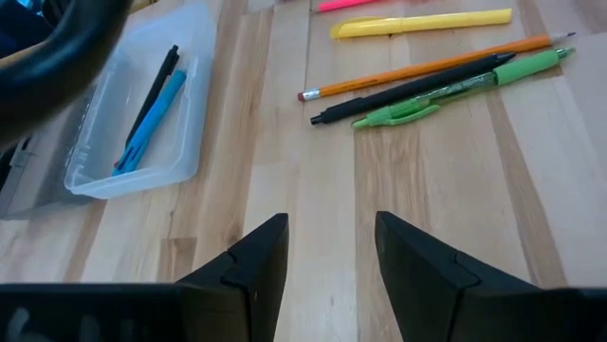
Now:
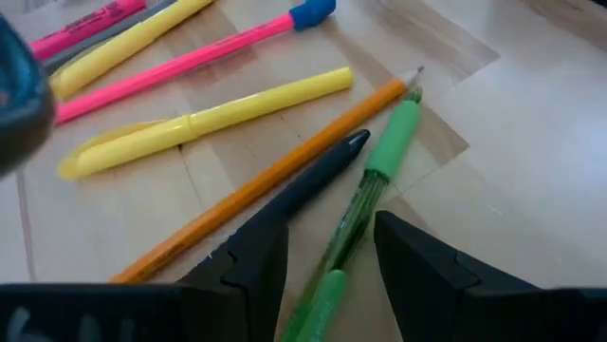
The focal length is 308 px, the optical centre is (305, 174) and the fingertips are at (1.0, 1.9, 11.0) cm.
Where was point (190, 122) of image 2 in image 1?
[401, 22]
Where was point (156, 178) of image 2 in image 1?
[372, 48]
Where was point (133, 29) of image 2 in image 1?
out of view
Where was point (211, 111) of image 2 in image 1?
[414, 18]
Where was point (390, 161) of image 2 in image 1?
[511, 75]
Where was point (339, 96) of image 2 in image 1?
[498, 28]
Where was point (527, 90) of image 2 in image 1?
out of view
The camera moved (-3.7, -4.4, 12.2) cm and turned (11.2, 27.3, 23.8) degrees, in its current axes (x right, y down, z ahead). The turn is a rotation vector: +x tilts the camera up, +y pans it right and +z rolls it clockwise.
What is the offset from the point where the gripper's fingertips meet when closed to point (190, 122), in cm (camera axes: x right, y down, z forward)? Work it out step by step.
Same point in image 1: (401, 22)
Lens distortion: small
Without the rotation = (401, 22) rotated by (-11.2, -27.3, -23.8) degrees = (200, 95)
Parallax in y = 95 - 122 = -27 px
Pixels from centre = 95 - 174 = -79 px
Depth = (focal length · move down - pixels from centre · move ahead) / parallax = (308 · (-4.4) - (-79) · 12.2) / (-27) = (-1355.2 - (-963.8)) / (-27) = -391.4 / (-27) = 14.5 cm
Right of the camera = (x - centre x) · depth / focal length = (190 - 305) · 14.5 / 308 = -5.4 cm
Down from the camera = (y - centre y) · depth / focal length = (122 - 174) · 14.5 / 308 = -2.4 cm
From the fingertips = (right, down, depth) - fingertips = (-5.4, -2.4, 14.5) - (1.0, 1.9, 11.0) = (-6.4, -4.3, 3.5) cm
Between the fingers? no
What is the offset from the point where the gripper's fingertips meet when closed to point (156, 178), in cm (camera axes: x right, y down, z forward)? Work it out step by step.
Same point in image 1: (372, 48)
Lens distortion: small
Without the rotation = (372, 48) rotated by (-11.2, -27.3, -23.8) degrees = (182, 124)
Parallax in y = 124 - 178 = -54 px
Pixels from centre = 124 - 174 = -50 px
Depth = (focal length · move down - pixels from centre · move ahead) / parallax = (308 · (-4.4) - (-50) · 12.2) / (-54) = (-1355.2 - (-610)) / (-54) = -745.2 / (-54) = 13.8 cm
Right of the camera = (x - centre x) · depth / focal length = (156 - 305) · 13.8 / 308 = -6.7 cm
Down from the camera = (y - centre y) · depth / focal length = (178 - 174) · 13.8 / 308 = 0.2 cm
From the fingertips = (right, down, depth) - fingertips = (-6.7, 0.2, 13.8) - (1.0, 1.9, 11.0) = (-7.7, -1.7, 2.8) cm
Between the fingers? no
